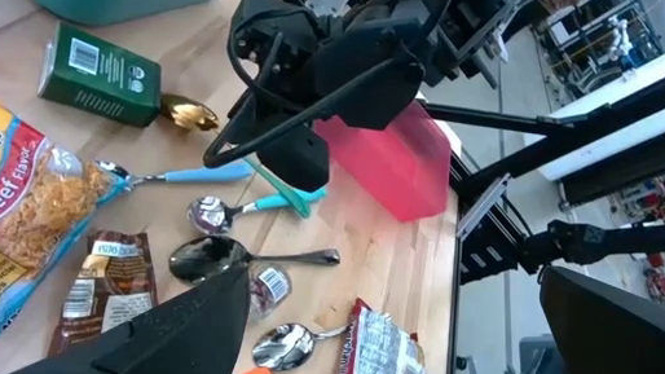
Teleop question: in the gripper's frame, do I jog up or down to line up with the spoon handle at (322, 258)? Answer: down
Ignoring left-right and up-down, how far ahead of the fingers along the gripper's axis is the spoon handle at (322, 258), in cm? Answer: 33.2 cm
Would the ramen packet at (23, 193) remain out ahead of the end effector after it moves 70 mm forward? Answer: yes
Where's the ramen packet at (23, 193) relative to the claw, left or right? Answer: left
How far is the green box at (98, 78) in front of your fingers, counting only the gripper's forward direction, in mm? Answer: 252 mm
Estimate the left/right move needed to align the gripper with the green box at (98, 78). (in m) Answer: 0.220 m to the left
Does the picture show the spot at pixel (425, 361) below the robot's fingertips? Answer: yes
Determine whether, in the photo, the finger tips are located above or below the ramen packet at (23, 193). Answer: below
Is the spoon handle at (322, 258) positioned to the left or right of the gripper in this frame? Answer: left
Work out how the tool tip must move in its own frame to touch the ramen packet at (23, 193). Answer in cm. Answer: 21.9 cm to the left / 2.2 cm down / 14.8 cm forward
